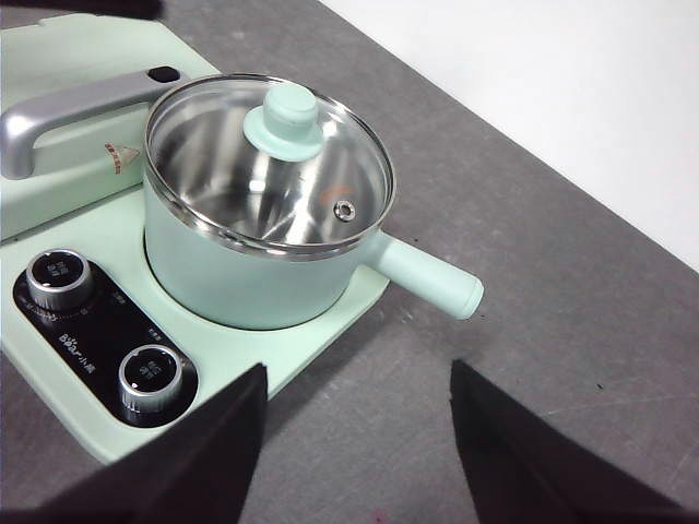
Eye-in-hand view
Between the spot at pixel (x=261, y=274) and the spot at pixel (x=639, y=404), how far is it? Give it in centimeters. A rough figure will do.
approximately 40cm
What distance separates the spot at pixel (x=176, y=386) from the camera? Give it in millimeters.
approximately 277mm
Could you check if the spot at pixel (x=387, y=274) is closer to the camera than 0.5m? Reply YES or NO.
YES
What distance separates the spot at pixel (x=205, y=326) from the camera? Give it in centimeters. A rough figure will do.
approximately 32cm
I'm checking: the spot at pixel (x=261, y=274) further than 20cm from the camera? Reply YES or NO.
YES
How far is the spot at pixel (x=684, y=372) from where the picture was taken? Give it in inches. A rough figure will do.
approximately 21in
